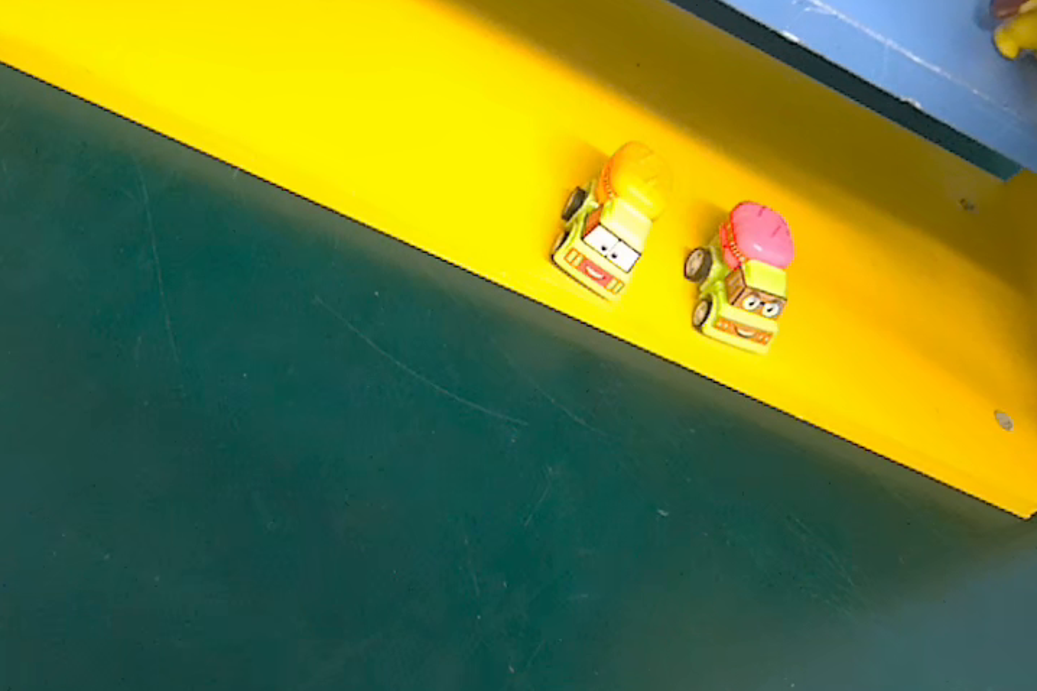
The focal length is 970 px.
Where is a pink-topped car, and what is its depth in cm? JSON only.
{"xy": [745, 279], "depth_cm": 36.2}
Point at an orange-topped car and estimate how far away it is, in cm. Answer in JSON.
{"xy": [611, 223], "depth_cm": 34.9}
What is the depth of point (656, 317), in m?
0.38
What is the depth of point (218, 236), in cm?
33.2
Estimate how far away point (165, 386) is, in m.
0.30
